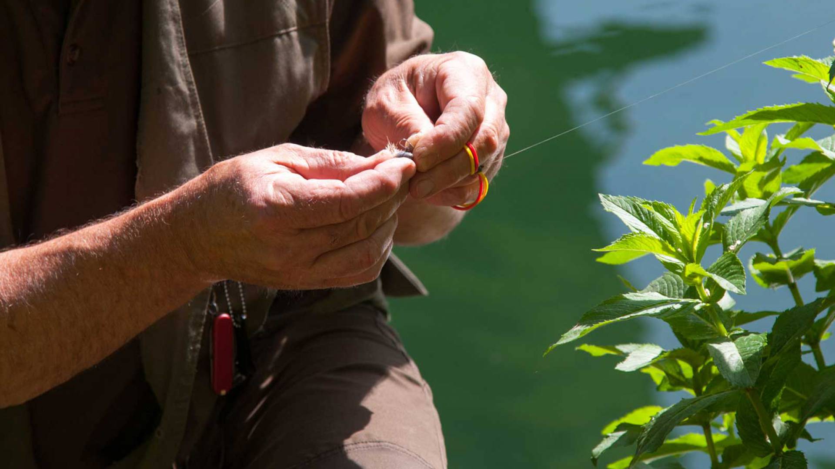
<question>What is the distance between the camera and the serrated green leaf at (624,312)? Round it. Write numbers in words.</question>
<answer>Ninety-one centimetres.</answer>
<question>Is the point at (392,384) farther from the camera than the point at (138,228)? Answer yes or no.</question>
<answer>Yes.</answer>
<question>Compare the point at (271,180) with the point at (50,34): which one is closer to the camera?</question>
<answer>The point at (271,180).</answer>
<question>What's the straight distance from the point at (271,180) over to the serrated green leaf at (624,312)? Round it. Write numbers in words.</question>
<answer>Twenty-eight centimetres.</answer>
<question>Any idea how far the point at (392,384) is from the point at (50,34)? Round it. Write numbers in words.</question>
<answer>Forty-six centimetres.</answer>
